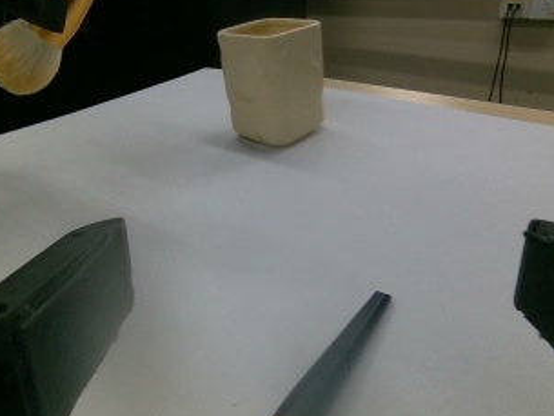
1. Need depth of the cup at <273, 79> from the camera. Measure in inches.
14.0 in
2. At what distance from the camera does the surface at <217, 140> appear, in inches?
17.0 in
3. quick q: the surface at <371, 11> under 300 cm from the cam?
Yes
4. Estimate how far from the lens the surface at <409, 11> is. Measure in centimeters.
139.8 cm
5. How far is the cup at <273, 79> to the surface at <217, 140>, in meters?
0.109 m
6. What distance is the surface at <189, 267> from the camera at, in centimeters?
26.1 cm
